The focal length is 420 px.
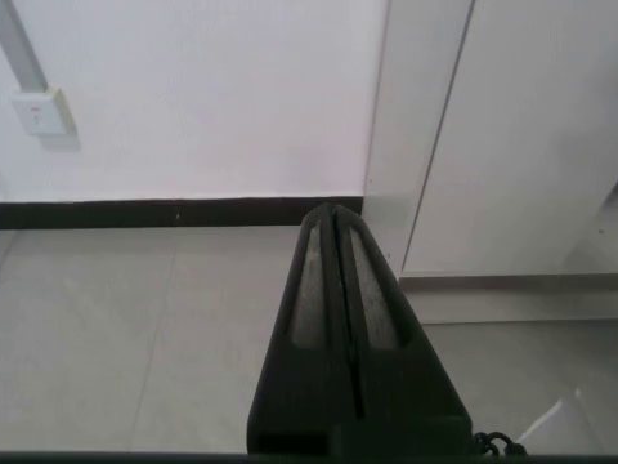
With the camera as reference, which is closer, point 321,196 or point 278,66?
point 278,66

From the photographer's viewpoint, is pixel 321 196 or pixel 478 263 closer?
pixel 478 263

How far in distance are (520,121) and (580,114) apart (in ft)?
0.193

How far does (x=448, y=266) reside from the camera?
1.849 ft

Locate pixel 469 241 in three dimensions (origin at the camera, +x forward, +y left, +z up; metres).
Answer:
(0.533, -0.201, -0.012)

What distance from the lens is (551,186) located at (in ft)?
1.578

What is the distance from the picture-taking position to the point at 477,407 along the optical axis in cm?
57.9

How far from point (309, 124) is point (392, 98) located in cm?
15.7

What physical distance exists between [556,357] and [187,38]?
0.714 m

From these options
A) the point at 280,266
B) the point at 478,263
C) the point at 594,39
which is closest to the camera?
the point at 594,39

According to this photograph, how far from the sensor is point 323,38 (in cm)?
58.4

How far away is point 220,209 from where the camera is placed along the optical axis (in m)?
0.749

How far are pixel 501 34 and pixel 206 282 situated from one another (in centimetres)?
53.5

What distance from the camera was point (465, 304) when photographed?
0.673 m

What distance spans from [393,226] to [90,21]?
1.590 ft

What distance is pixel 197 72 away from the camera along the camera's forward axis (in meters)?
0.602

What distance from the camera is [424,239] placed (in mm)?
519

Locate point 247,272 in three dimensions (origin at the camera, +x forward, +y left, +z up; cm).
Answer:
(71.0, 10.5, -6.9)

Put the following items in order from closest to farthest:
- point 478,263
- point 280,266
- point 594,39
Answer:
point 594,39 → point 478,263 → point 280,266

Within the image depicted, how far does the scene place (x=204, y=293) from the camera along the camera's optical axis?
0.680 metres

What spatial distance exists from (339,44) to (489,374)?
20.60 inches

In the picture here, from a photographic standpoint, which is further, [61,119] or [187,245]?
[187,245]

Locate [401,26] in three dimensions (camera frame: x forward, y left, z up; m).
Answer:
(0.508, -0.110, 0.247)
